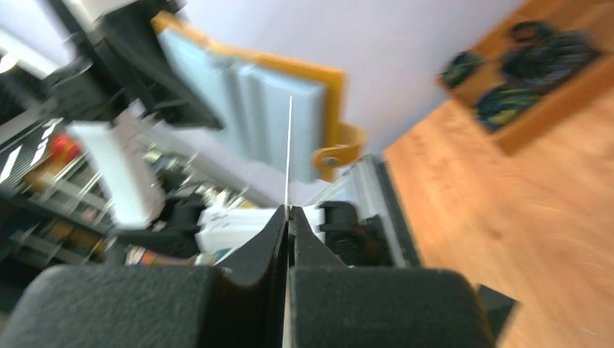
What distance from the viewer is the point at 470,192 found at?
0.50m

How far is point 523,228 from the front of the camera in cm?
40.5

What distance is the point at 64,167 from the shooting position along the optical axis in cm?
364.8

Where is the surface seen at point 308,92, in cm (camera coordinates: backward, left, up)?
(-16.6, -0.2, 4.2)

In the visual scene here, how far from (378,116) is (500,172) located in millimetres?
318

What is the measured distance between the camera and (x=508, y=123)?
1.485 ft

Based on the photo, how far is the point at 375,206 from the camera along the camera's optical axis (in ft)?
2.19

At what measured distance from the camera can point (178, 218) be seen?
48.7 centimetres

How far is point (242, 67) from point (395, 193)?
1.727ft

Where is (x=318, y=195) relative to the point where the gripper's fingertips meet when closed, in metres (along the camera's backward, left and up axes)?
(-0.719, -0.047, -0.045)

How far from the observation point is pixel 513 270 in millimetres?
387

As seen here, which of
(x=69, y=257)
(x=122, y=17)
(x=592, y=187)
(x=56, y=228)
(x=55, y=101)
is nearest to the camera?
(x=122, y=17)

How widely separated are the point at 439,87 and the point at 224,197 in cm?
59.0

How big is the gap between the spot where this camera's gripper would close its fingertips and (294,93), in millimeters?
65

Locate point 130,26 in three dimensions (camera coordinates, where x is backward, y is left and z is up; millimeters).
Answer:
(-243, 137, 115)

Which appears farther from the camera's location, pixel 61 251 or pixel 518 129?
pixel 61 251

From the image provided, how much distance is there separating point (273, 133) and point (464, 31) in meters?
0.60

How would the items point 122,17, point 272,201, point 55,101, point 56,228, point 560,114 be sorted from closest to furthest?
point 122,17 → point 55,101 → point 560,114 → point 272,201 → point 56,228

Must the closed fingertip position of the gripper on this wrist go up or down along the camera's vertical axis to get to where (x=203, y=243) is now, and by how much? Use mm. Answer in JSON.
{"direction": "down", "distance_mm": 92}

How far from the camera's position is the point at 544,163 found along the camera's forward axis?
1.418 ft

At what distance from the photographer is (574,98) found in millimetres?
424

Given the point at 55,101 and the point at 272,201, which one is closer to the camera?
the point at 55,101

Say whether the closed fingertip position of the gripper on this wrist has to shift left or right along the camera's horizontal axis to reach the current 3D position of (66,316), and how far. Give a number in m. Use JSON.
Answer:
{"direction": "left", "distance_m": 0.017}

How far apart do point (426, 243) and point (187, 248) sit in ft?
1.26

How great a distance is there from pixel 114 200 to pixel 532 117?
0.61m

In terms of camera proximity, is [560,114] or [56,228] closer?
[560,114]

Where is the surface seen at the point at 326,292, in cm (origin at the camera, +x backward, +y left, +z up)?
(-3.2, -0.2, -1.2)
